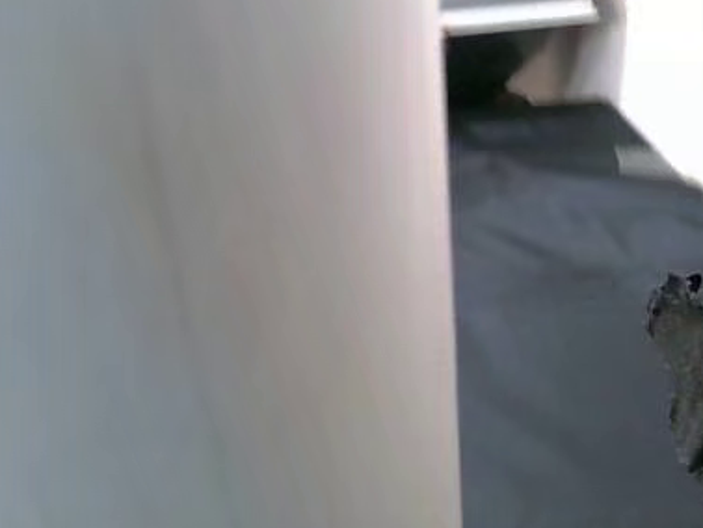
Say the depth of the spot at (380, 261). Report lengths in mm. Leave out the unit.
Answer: 43
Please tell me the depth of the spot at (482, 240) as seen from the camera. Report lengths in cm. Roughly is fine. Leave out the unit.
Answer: 50
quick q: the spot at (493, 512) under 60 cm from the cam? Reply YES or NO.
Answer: YES
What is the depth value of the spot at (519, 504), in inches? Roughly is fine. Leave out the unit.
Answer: 11
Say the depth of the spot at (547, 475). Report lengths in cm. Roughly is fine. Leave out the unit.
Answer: 30
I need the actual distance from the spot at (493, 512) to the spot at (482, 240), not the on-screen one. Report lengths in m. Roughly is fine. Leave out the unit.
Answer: 0.25
